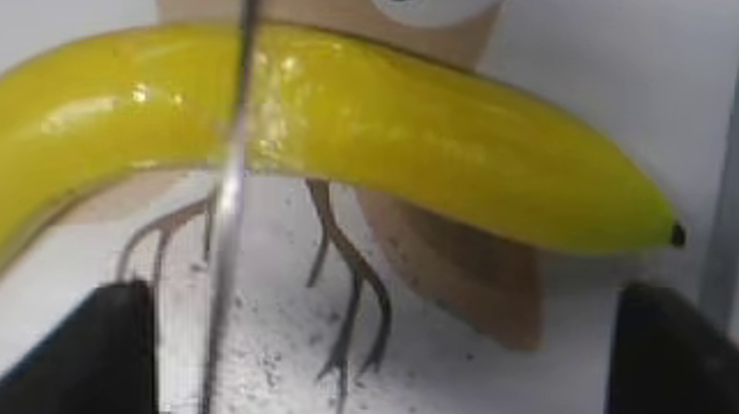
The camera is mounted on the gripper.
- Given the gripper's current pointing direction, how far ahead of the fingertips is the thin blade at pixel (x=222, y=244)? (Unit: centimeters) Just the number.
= 14.3
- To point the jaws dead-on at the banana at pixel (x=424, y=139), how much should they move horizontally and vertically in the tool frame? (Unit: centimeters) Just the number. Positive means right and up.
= +1.1, -2.9
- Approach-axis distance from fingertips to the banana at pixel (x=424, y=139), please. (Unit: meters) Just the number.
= 0.128
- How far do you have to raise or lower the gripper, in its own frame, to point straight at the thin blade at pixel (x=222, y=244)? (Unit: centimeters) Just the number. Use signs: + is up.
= -6.5
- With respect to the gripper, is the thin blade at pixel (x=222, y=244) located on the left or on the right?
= left
